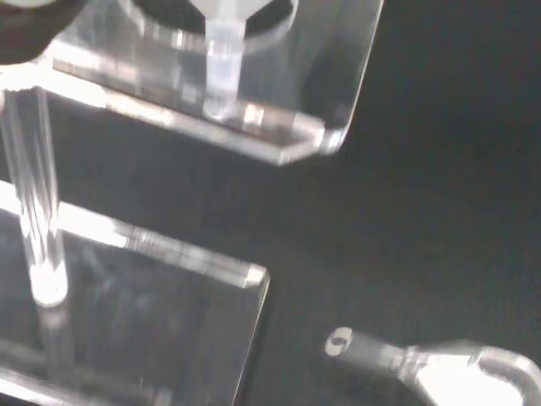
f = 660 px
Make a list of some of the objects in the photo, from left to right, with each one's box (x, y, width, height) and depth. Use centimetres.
1. clear glass tube: [0, 86, 69, 221]; 22.1 cm
2. clear glass tube: [205, 20, 40, 99]; 15.7 cm

